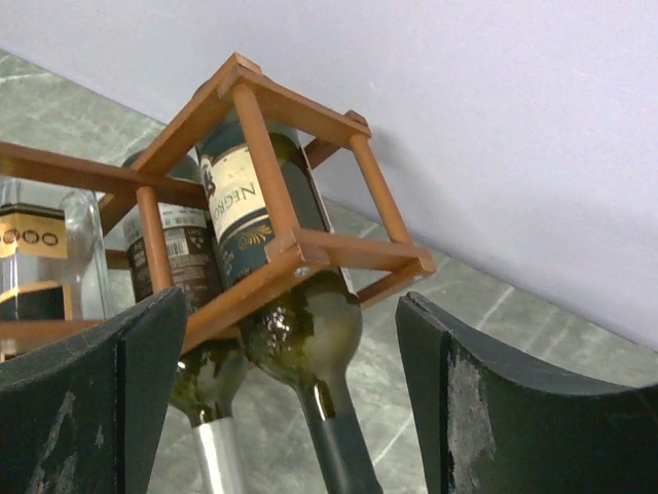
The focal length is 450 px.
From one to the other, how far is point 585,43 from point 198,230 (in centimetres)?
27.5

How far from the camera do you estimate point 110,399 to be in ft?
0.31

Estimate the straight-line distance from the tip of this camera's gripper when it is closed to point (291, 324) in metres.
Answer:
0.11

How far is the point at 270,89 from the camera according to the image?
25.2 centimetres

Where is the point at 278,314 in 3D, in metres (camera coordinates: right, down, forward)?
(-0.030, 0.038, 0.254)

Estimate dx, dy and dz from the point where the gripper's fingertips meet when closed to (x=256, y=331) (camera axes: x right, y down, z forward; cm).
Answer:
(-3.0, 3.2, 11.2)

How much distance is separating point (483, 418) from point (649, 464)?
0.111 ft

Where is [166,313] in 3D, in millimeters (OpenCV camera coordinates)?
(-48, 19, 128)

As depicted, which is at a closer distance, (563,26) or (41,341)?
(41,341)

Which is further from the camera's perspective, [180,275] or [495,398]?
[180,275]

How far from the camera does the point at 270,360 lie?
0.26 meters

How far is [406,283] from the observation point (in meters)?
0.29

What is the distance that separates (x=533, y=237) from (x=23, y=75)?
60.8 cm

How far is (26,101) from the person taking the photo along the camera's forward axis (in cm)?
51.5

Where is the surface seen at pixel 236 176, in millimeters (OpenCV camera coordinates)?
(-58, -44, 275)

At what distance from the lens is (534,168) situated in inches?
12.97

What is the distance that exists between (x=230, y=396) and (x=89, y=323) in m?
0.12

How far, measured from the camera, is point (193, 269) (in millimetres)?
321

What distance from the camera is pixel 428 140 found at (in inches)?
13.99

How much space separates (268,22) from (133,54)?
0.18m

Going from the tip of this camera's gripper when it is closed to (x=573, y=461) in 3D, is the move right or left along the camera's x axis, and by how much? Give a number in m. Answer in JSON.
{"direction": "right", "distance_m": 0.043}

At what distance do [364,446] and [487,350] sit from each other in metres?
0.17

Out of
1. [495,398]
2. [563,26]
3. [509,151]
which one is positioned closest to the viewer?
[495,398]

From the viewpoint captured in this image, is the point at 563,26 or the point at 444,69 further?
the point at 444,69

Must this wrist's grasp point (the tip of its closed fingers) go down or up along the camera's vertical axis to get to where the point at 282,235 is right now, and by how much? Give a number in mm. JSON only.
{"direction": "up", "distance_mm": 24}

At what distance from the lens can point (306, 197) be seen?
0.28 metres

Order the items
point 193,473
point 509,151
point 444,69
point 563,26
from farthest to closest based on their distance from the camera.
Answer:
point 193,473
point 509,151
point 444,69
point 563,26
